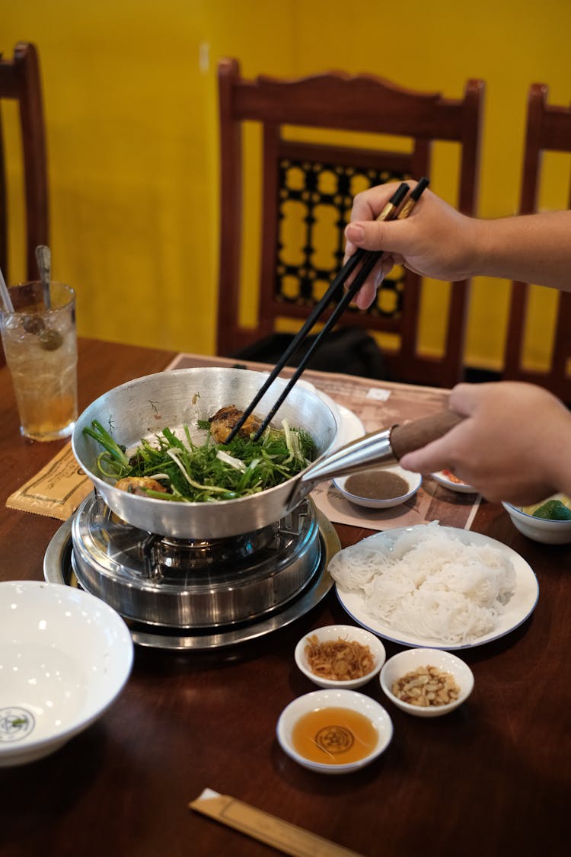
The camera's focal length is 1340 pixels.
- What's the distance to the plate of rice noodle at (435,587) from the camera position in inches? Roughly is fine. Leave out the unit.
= 43
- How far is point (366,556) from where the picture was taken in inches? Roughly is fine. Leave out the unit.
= 45
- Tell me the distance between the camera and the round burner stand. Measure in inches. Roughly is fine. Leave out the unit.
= 42
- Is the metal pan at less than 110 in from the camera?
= yes
